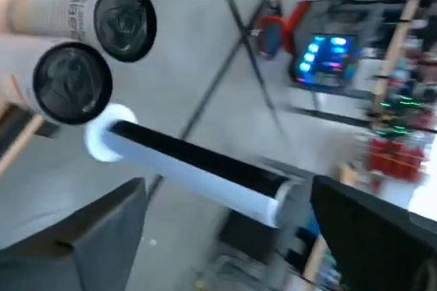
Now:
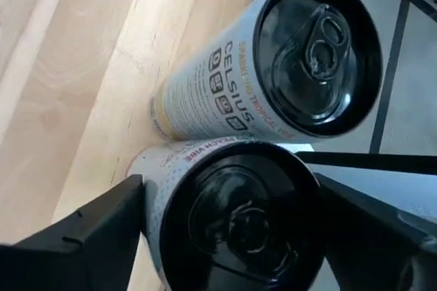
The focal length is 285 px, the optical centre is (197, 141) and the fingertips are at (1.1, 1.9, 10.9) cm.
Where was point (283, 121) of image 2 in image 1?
[102, 46]
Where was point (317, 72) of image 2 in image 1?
[123, 29]
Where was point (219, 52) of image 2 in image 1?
out of view
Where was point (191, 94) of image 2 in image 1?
[53, 11]
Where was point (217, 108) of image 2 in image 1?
[67, 23]
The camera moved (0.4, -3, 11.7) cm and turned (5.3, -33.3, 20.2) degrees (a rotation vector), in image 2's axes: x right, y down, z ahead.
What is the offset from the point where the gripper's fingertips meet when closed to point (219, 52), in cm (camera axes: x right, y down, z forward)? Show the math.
In image 1: out of view, so can't triangulate
Depth by eye ≈ 10.7 cm
Right of the camera = (x − centre x) × depth ÷ focal length = (219 − 197) × 10.7 ÷ 285 = 0.8 cm
Down from the camera = (y − centre y) × depth ÷ focal length = (52 − 141) × 10.7 ÷ 285 = -3.3 cm
From the fingertips = (right, down, depth) − fingertips = (0.8, -3.3, 10.7) − (1.1, 1.9, 10.9) = (-0.3, -5.2, -0.2) cm
Between the fingers? no
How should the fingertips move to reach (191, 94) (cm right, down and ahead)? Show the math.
In image 1: (53, 11)
Lens distortion: small, but the point shifts too little to triangulate reliably
Depth by eye ≈ 13.1 cm
Right of the camera = (x − centre x) × depth ÷ focal length = (191 − 197) × 13.1 ÷ 285 = -0.3 cm
Down from the camera = (y − centre y) × depth ÷ focal length = (94 − 141) × 13.1 ÷ 285 = -2.2 cm
From the fingertips = (right, down, depth) − fingertips = (-0.3, -2.2, 13.1) − (1.1, 1.9, 10.9) = (-1.4, -4.1, 2.2) cm
Between the fingers? no
